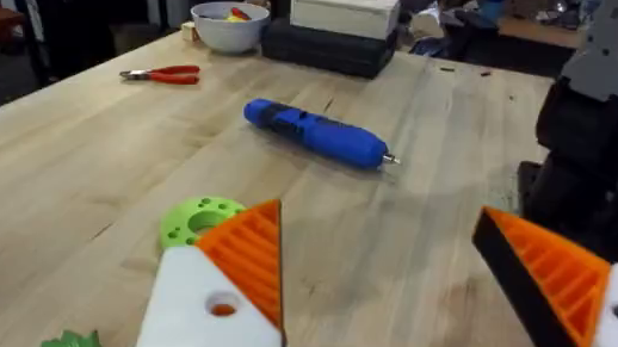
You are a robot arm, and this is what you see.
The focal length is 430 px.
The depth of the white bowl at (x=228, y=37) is 81.7 centimeters.
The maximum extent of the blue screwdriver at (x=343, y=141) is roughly 21.7 centimeters.
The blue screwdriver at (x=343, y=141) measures 4.5 centimeters across.
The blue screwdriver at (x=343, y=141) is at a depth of 52.2 centimeters.
